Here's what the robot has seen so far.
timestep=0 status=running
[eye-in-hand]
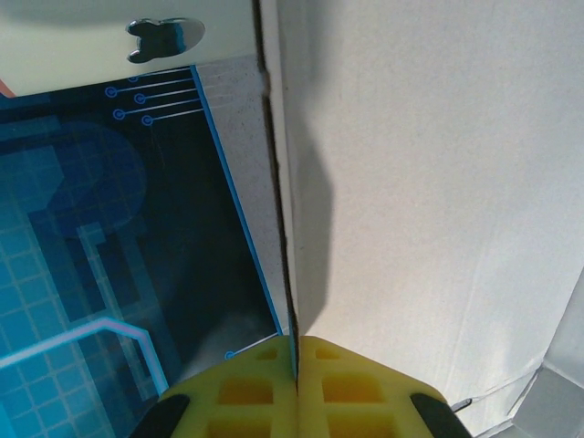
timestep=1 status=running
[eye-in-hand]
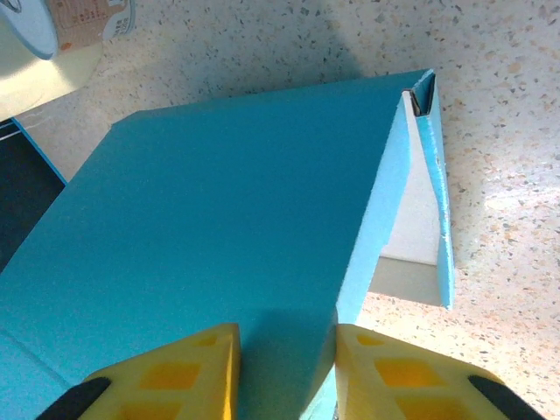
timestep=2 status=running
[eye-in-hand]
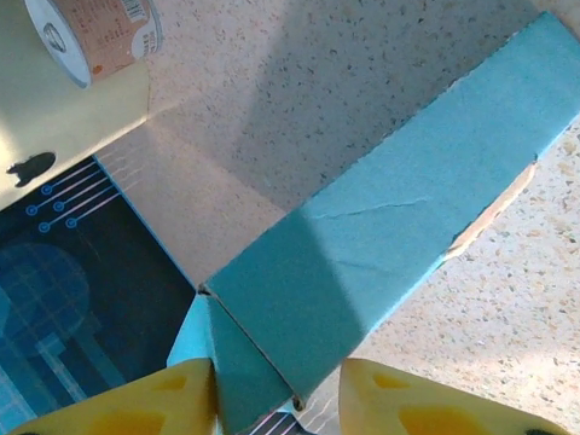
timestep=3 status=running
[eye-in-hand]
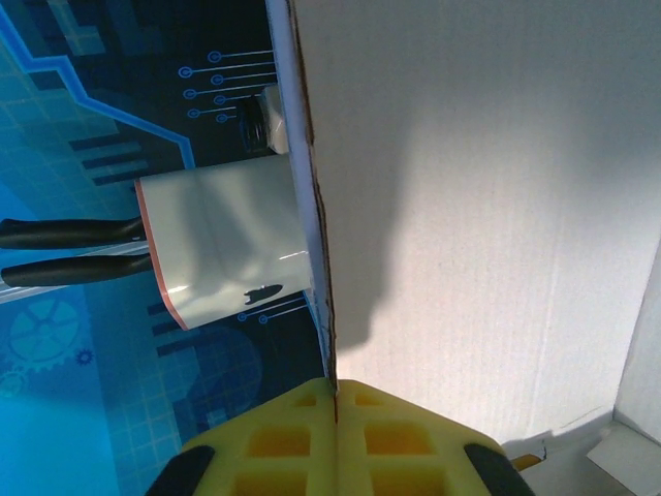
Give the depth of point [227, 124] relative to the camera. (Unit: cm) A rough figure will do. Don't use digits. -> sixty-two centimetres
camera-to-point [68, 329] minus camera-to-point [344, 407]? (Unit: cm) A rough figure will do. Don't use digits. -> sixty-eight centimetres
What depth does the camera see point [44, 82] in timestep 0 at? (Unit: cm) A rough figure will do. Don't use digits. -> nineteen centimetres
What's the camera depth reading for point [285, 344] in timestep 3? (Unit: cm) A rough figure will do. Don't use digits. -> eighty-one centimetres
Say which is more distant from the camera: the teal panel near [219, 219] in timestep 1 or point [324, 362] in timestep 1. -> the teal panel near [219, 219] in timestep 1
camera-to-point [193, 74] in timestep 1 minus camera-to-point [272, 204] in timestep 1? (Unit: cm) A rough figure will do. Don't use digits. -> thirteen centimetres
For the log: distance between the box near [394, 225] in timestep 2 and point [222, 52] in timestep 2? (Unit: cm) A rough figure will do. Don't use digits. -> twenty-two centimetres
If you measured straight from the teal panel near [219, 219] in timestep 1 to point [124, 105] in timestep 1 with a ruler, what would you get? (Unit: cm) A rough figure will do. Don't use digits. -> twenty-seven centimetres
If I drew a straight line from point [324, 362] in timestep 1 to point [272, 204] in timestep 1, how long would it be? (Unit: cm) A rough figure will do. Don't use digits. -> five centimetres
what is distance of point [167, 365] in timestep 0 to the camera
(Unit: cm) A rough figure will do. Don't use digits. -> fifty-nine centimetres
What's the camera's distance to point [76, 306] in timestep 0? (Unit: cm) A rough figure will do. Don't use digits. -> fifty-four centimetres
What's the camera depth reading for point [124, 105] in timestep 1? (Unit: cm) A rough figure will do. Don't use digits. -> thirty-four centimetres
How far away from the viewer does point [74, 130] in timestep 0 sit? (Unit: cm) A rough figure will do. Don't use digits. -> fifty-five centimetres
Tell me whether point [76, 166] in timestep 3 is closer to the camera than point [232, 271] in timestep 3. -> nope
